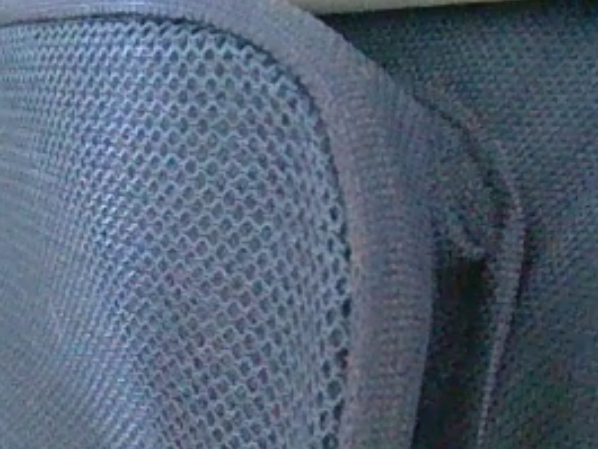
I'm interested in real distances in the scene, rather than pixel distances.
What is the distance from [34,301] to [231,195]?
4.8cm

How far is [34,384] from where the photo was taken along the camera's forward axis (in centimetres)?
12.7

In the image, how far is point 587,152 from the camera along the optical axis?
0.094 meters

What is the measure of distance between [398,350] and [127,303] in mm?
41

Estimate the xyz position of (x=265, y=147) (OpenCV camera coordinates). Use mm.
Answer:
(-3, -7, 86)

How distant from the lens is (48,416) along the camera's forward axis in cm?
12.3

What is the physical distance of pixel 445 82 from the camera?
106 mm

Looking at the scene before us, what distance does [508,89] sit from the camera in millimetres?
101

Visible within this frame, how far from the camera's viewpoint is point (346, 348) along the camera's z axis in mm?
73

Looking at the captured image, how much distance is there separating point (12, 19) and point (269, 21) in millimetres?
54

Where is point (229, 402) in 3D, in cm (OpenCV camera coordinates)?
(-0.7, 1.9, 9.2)

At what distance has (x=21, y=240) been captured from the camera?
0.421 ft

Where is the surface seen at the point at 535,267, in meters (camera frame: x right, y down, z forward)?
(0.025, 0.005, 0.094)

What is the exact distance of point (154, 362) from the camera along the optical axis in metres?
0.100

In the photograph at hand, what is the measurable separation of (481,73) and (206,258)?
1.49 inches

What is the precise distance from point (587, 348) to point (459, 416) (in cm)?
1.5

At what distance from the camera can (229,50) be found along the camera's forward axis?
3.55 inches
